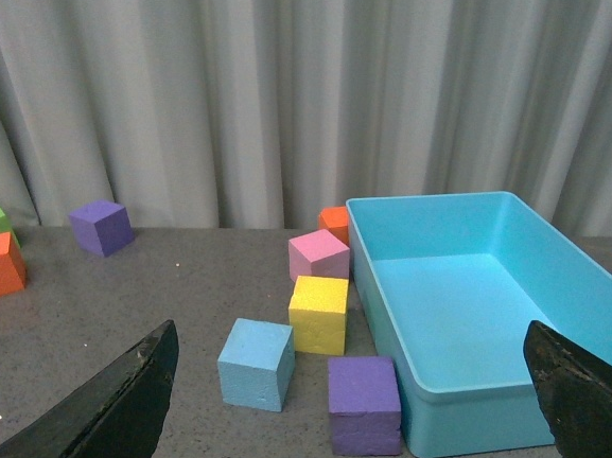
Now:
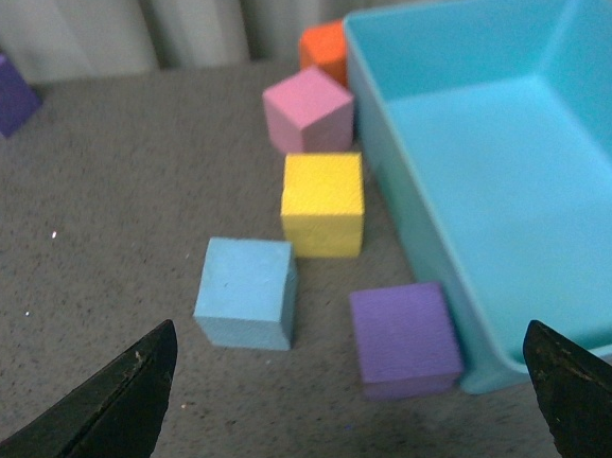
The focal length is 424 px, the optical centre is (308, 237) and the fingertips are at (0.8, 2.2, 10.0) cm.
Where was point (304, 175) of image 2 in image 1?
[308, 286]
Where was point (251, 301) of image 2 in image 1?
[258, 356]
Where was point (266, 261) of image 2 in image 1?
[273, 335]
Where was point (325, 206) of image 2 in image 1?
[319, 305]
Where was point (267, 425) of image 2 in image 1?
out of view
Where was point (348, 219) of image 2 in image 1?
[335, 318]
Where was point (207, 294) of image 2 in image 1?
[229, 349]
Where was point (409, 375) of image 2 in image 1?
[363, 410]
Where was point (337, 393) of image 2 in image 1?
[312, 447]
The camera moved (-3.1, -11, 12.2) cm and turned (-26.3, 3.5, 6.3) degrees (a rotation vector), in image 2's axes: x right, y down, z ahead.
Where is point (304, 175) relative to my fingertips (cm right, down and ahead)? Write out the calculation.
Match in image 1: (308, 286)
Lens distortion: small
Corrected for the turn = (308, 286) rotated by (26.3, -3.5, -6.3) degrees = (275, 87)
Parallax in y = 87 - 175 = -88 px
Pixels from centre = 87 - 237 = -150 px
Depth = (focal length * move down - pixels from centre * move ahead) / parallax = (424 * (-11) - (-150) * 12.2) / (-88) = (-4664 - (-1830)) / (-88) = -2834 / (-88) = 32.2 cm
Right of the camera = (x - centre x) * depth / focal length = (304 - 308) * 32.2 / 424 = -0.3 cm
Down from the camera = (y - centre y) * depth / focal length = (175 - 237) * 32.2 / 424 = -4.7 cm
From the fingertips = (right, down, depth) - fingertips = (-0.3, -4.7, 32.2) - (0.8, 2.2, 10.0) = (-1.1, -6.9, 22.2) cm
Between the fingers? no
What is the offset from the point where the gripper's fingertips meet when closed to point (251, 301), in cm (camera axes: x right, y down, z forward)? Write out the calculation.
Match in image 1: (258, 356)
Lens distortion: small
Corrected for the turn = (258, 356) rotated by (26.3, -3.5, -6.3) degrees = (235, 164)
Parallax in y = 164 - 301 = -137 px
Pixels from centre = 164 - 237 = -73 px
Depth = (focal length * move down - pixels from centre * move ahead) / parallax = (424 * (-11) - (-73) * 12.2) / (-137) = (-4664 - (-890.6)) / (-137) = -3773.4 / (-137) = 27.5 cm
Right of the camera = (x - centre x) * depth / focal length = (251 - 308) * 27.5 / 424 = -3.7 cm
Down from the camera = (y - centre y) * depth / focal length = (301 - 237) * 27.5 / 424 = 4.2 cm
From the fingertips = (right, down, depth) - fingertips = (-3.7, 4.2, 27.5) - (0.8, 2.2, 10.0) = (-4.5, 2.0, 17.5) cm
Between the fingers? no
